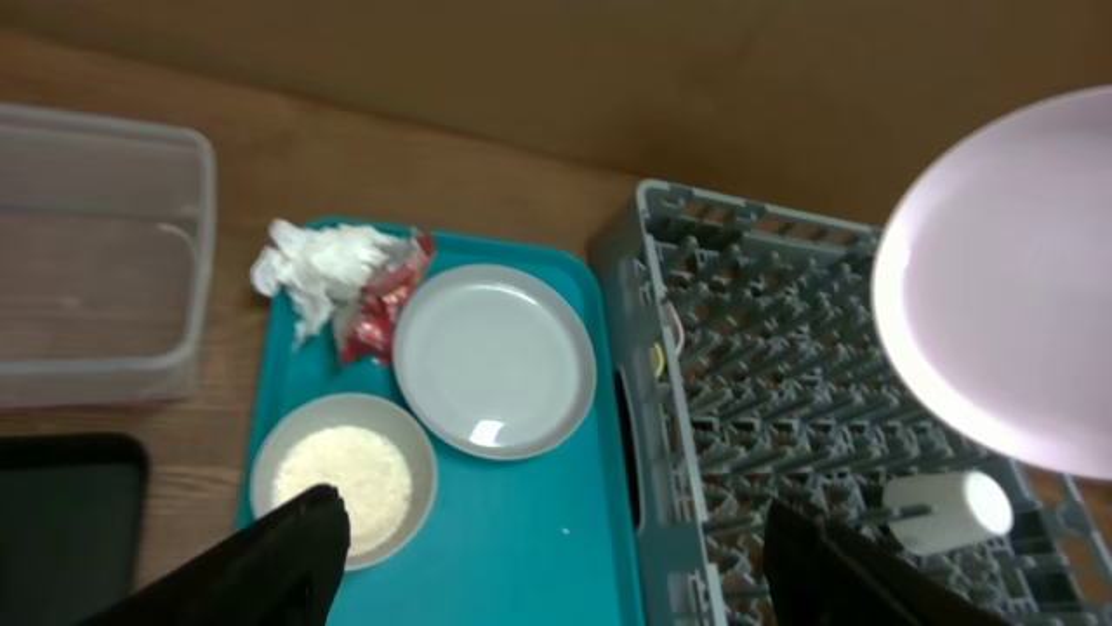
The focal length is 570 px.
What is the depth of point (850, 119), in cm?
64.6
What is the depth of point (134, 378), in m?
0.351
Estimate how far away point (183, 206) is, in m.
0.456
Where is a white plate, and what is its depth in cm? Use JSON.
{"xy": [492, 341], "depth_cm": 52.7}
